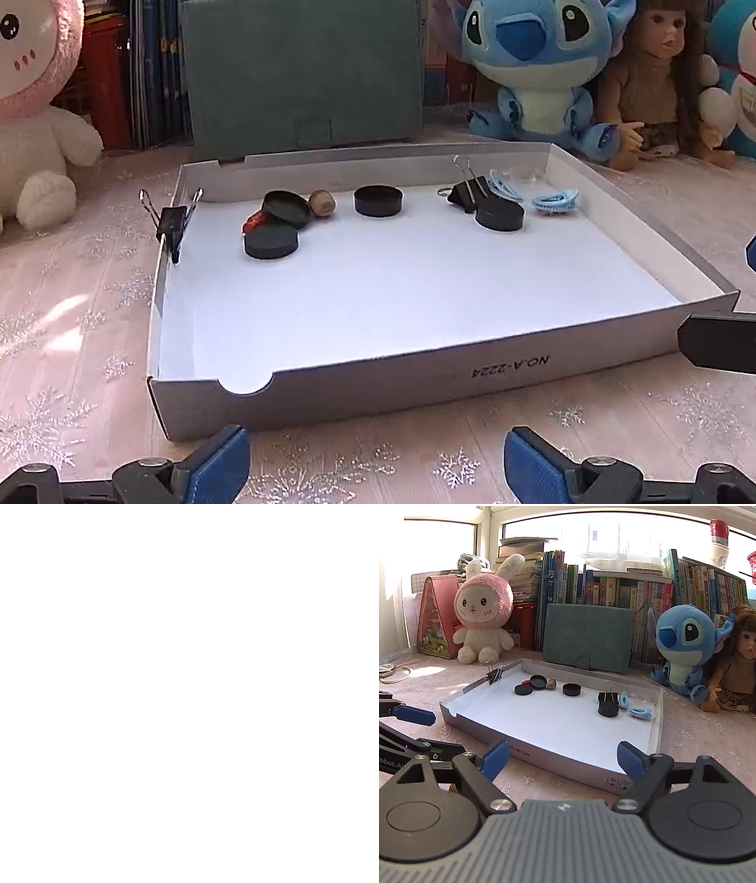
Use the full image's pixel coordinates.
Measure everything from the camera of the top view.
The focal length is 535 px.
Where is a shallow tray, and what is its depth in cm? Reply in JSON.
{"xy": [420, 372], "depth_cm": 21.4}
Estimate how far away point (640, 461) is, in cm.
20.7
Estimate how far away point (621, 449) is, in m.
0.212
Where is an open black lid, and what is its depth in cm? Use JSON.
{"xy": [287, 208], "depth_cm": 34.6}
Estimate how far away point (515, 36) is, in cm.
42.5
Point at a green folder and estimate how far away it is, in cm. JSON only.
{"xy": [306, 69], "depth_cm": 44.3}
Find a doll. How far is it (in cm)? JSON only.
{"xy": [658, 69], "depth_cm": 49.2}
